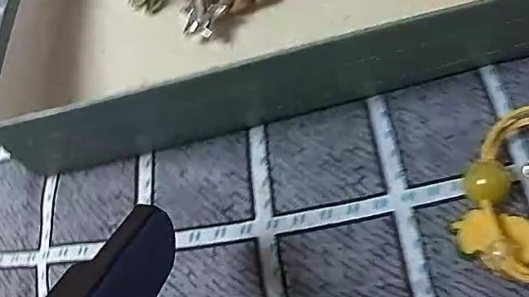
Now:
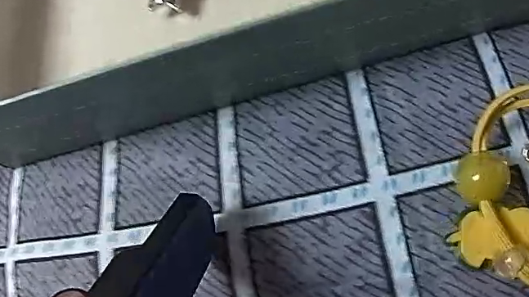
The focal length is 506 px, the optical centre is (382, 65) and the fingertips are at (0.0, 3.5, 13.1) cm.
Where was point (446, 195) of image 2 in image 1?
[457, 207]
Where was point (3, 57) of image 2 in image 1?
[41, 72]
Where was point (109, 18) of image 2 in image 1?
[144, 41]
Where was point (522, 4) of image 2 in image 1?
[523, 40]
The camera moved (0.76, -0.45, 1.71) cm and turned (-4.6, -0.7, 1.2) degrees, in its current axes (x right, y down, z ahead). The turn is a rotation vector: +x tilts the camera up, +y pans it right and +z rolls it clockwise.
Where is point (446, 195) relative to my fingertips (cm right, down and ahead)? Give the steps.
In image 1: (457, 207)
Lens distortion: small
Corrected for the turn = (457, 207) rotated by (4.6, 0.7, -1.2) degrees = (464, 163)
Parallax in y = 163 - 195 = -32 px
Pixels from centre = 163 - 65 = 98 px
Depth = (focal length * move down - pixels from centre * move ahead) / parallax = (506 * (-0.45) - 98 * 1.71) / (-32) = (-227.7 - 167.58) / (-32) = -395.28 / (-32) = 12.4 cm
Right of the camera = (x - centre x) * depth / focal length = (446 - 382) * 12.4 / 506 = 1.6 cm
Down from the camera = (y - centre y) * depth / focal length = (195 - 65) * 12.4 / 506 = 3.2 cm
Offset = (right, down, depth) - fingertips = (1.6, 3.2, 12.4) - (0.0, 3.5, 13.1) = (1.6, -0.3, -0.7) cm
If I closed now, would that point be between the fingertips? yes
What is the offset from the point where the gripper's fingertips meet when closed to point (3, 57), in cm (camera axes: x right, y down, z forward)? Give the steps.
In image 1: (41, 72)
Lens distortion: too large to triangulate
Estimated depth ~ 14.2 cm
Right of the camera ~ -13.4 cm
Down from the camera ~ -0.3 cm
Offset = (right, down, depth) - fingertips = (-13.4, -0.3, 14.2) - (0.0, 3.5, 13.1) = (-13.4, -3.8, 1.1) cm
If I closed now, would that point be between the fingertips? no
